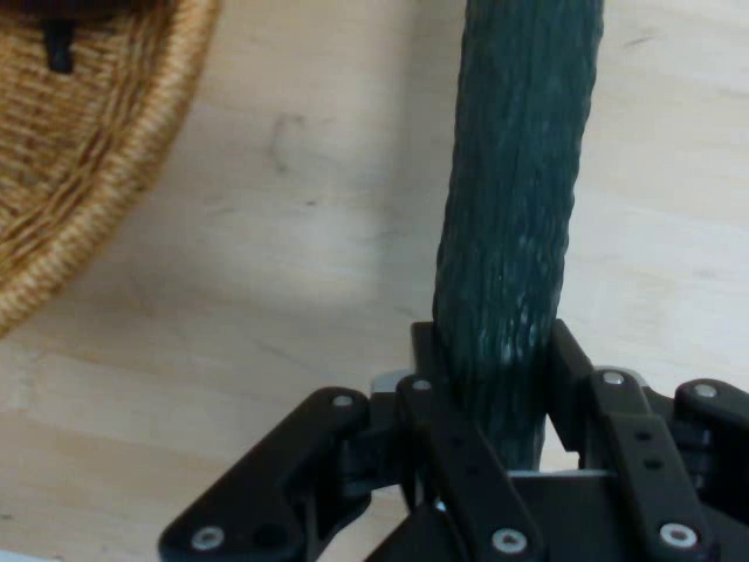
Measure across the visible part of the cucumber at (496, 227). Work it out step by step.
Actual size ≈ 3.1 cm
Opposite edges: (443, 221), (568, 236)
Size in the image = √((568 − 443)² + (236 − 221)²) = 126 px
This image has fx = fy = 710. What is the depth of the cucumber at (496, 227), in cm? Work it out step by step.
Depth = focal length × actual size / size in the image = 710 × 3.1 / 126 = 17.5 cm
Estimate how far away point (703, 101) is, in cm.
24.3
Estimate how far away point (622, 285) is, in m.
0.237
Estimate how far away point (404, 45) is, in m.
0.244
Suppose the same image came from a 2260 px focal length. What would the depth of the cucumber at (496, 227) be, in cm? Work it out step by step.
Depth = focal length × actual size / size in the image = 2260 × 3.1 / 126 = 55.6 cm
